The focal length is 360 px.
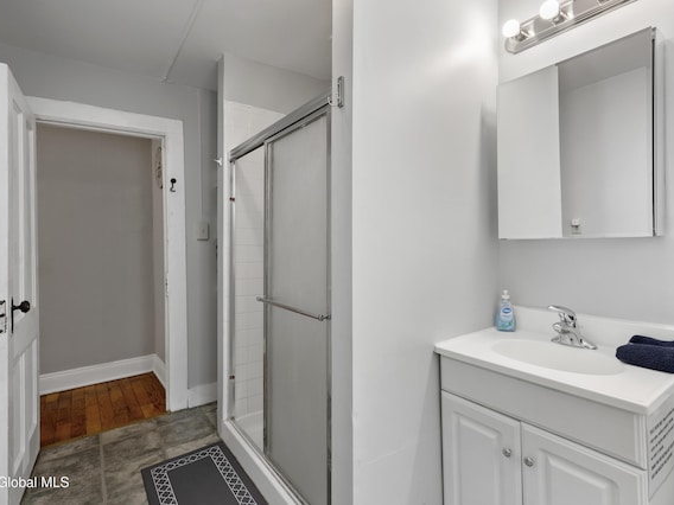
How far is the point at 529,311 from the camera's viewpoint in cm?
162

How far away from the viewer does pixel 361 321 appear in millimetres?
1185

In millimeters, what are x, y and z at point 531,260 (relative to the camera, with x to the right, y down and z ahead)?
(860, 35, 1627)

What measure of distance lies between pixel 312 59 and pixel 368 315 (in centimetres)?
197

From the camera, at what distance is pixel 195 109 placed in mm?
2727

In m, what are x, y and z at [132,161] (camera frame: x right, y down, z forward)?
(-1.90, -0.84, 3.33)

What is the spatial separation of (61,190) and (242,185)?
6.37ft

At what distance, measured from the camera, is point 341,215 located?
1226 mm

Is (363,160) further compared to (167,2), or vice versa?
(167,2)

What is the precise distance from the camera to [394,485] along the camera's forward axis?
4.15ft

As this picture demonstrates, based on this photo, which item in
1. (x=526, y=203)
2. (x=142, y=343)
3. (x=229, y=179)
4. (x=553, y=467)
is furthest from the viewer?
(x=142, y=343)

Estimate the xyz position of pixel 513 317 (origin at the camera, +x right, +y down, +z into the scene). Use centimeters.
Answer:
(78, 29, 162)

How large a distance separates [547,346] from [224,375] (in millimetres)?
1800

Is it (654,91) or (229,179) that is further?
(229,179)

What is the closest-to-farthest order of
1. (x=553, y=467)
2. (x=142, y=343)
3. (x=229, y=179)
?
(x=553, y=467)
(x=229, y=179)
(x=142, y=343)

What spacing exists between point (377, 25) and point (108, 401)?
315 cm

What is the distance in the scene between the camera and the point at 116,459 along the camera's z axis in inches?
80.1

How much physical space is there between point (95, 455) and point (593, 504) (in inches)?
94.9

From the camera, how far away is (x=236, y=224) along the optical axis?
2263 mm

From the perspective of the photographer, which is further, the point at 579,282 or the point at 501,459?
the point at 579,282

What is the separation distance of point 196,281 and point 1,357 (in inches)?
53.1

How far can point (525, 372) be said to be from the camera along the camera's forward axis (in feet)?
3.67

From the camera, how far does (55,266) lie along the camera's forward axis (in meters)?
3.03
